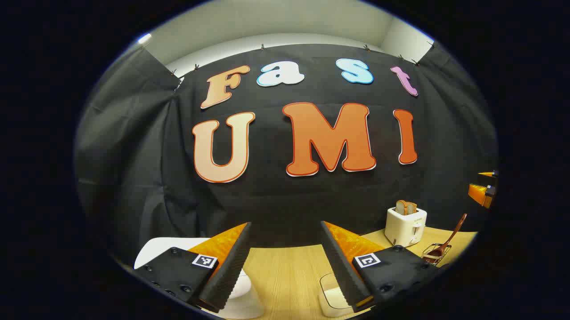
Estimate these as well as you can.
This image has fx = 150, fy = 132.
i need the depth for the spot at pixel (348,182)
Approx. 48 centimeters

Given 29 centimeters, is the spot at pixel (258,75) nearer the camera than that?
No

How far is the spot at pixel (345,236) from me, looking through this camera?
Approx. 11 centimeters

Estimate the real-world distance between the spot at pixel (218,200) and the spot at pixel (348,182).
Approx. 52 centimeters

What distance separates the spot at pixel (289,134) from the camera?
Approx. 49 centimeters

